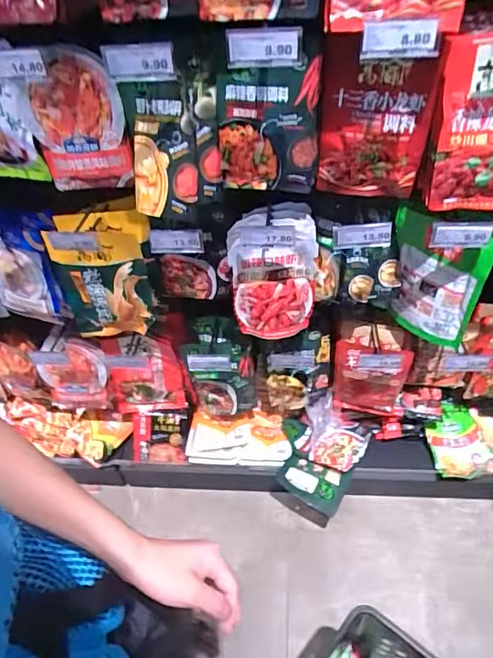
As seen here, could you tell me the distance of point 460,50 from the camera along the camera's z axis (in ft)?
2.360

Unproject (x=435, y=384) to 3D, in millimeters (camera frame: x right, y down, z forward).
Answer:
(545, 161, 1357)

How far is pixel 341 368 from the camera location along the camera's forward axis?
1.237 m

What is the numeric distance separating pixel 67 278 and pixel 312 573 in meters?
1.025

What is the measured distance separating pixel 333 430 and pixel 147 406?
1.819 feet

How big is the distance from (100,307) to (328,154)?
1.996 ft

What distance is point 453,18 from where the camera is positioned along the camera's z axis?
67.1 centimetres

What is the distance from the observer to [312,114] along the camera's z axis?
81.9cm

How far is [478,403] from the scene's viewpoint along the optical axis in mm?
1497

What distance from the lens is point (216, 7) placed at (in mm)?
725

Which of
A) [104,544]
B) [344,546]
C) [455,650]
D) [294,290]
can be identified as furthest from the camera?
[344,546]

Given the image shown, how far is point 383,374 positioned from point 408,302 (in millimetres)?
212

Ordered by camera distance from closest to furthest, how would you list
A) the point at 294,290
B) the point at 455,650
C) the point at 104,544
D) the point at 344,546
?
the point at 104,544, the point at 294,290, the point at 455,650, the point at 344,546

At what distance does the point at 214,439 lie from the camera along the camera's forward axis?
54.16 inches

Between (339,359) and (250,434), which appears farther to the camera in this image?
(250,434)

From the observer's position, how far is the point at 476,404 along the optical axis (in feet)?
4.885

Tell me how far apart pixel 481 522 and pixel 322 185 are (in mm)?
1093

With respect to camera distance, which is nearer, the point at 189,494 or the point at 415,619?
the point at 415,619

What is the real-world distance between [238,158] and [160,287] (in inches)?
16.81

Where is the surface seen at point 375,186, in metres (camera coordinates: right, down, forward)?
(0.244, -0.269, 0.888)

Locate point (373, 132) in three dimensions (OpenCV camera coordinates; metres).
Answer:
(0.222, -0.344, 0.823)

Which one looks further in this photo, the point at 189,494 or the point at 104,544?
the point at 189,494

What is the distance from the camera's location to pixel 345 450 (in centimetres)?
130.8
